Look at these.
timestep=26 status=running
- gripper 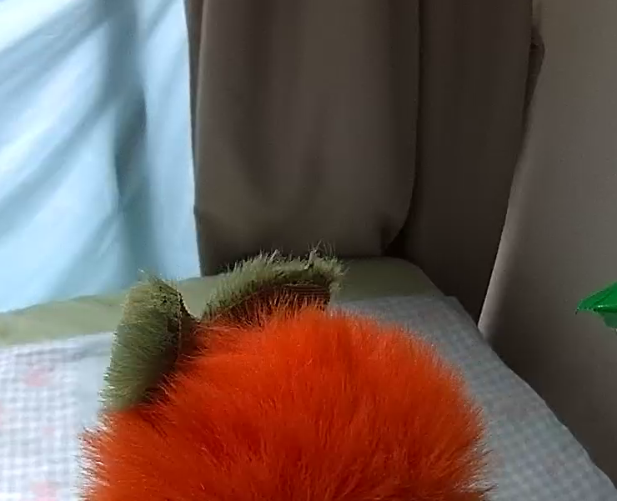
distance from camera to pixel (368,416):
7.6 centimetres
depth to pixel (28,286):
97.9 centimetres
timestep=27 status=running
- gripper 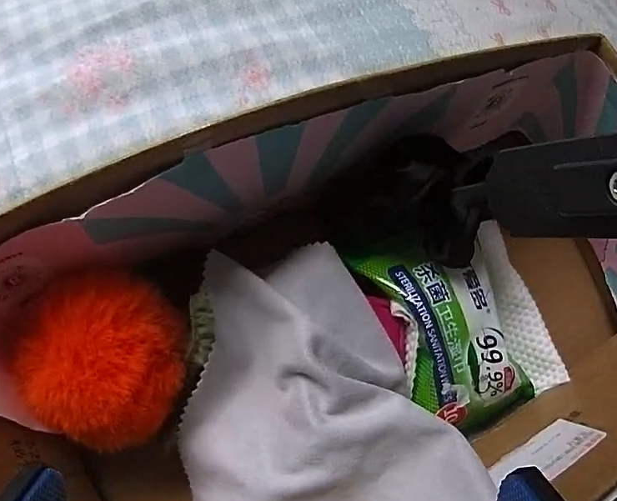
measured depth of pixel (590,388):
21.5 centimetres
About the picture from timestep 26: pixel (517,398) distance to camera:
64.3 centimetres
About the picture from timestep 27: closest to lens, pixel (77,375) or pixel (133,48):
pixel (77,375)
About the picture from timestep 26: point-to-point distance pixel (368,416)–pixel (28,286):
108.7 centimetres
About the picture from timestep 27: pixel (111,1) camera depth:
28.5 centimetres
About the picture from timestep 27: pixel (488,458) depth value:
20.1 centimetres
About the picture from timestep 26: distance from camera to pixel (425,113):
83.9 centimetres
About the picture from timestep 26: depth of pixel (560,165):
77.1 centimetres
